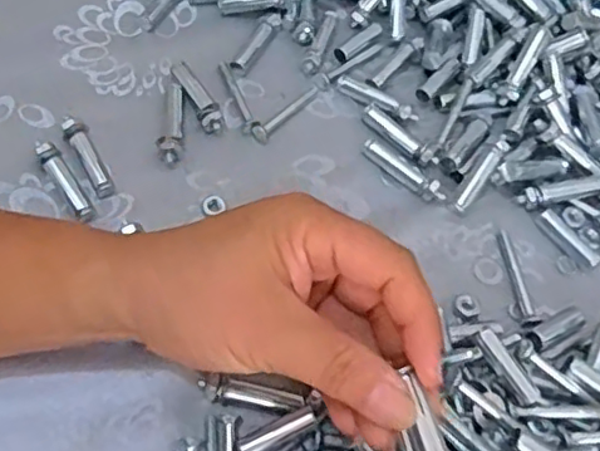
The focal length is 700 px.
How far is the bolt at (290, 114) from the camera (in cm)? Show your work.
Edges: (254, 140), (322, 84)
Actual size ~ 5.5 cm
Size in the image = sqrt((322 - 254)**2 + (140 - 84)**2) = 88 px
Distance = focal length * actual size / size in the image = 700 * 5.5 / 88 = 43.8 cm
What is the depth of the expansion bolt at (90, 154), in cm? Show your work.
Edges: (67, 119), (107, 198)
Actual size ~ 5.2 cm
Size in the image = sqrt((107 - 67)**2 + (198 - 119)**2) = 89 px
Distance = focal length * actual size / size in the image = 700 * 5.2 / 89 = 40.9 cm
